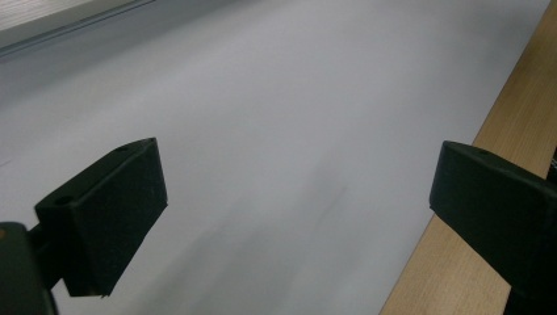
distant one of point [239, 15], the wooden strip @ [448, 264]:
Point [239, 15].
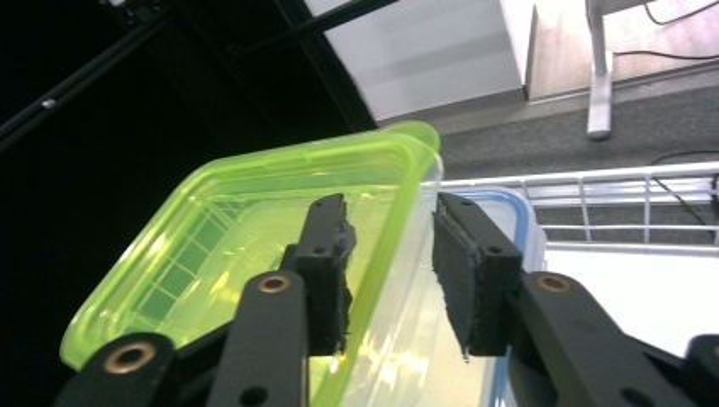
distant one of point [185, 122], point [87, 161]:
Point [185, 122].
